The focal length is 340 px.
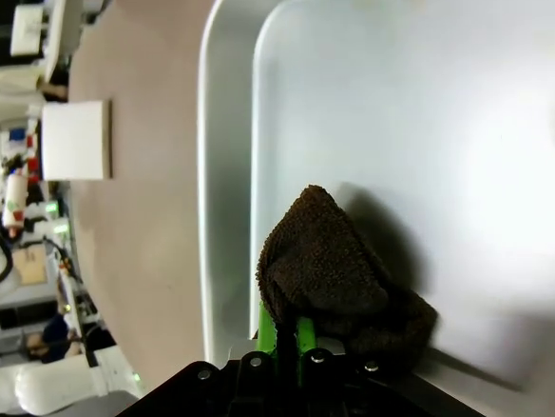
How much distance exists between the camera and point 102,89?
453mm

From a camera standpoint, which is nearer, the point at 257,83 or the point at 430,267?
the point at 430,267

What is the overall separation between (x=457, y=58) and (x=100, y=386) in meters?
0.87

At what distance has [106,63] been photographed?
428 mm

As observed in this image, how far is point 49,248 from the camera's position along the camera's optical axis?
2.47m

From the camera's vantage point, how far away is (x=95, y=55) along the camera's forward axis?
48.7 cm

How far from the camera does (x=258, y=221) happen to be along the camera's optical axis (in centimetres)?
18.7

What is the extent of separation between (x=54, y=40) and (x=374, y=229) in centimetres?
175.0

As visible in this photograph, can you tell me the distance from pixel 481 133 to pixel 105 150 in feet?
1.41

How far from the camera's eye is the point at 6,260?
74.9 centimetres

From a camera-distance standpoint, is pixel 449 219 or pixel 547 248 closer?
pixel 547 248

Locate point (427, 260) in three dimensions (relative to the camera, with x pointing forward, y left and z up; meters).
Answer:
(0.116, -0.054, -0.018)

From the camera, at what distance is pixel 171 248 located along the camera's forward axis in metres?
0.29

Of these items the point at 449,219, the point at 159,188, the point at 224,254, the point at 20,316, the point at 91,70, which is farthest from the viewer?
the point at 20,316

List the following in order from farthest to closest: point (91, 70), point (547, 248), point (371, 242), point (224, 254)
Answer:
point (91, 70)
point (224, 254)
point (371, 242)
point (547, 248)

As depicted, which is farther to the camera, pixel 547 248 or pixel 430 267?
pixel 430 267

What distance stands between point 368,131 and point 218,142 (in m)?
0.08

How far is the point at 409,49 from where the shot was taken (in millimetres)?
111

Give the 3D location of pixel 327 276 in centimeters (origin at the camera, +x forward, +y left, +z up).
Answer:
(12.0, -1.8, -2.4)

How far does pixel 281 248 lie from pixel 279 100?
7.7 centimetres

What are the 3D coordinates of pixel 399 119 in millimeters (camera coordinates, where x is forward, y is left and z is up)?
(119, -45, 33)

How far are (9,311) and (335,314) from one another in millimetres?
6264

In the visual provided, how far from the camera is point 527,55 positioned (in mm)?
79
